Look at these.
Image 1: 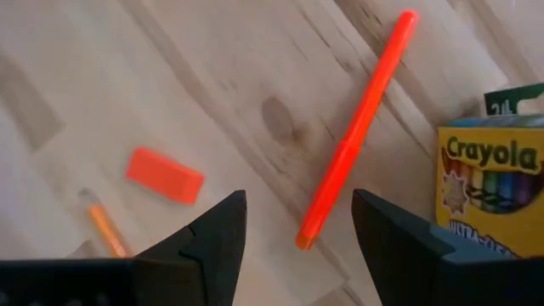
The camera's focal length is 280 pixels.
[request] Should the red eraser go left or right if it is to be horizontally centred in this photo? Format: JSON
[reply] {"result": "right"}
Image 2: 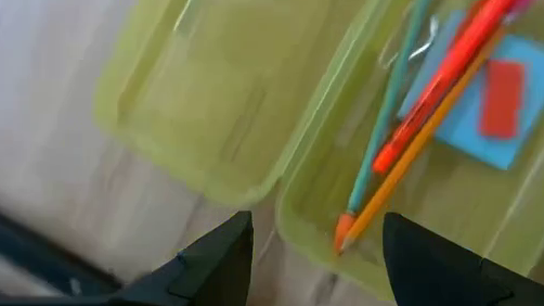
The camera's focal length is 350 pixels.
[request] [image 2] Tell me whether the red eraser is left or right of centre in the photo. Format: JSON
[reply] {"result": "right"}
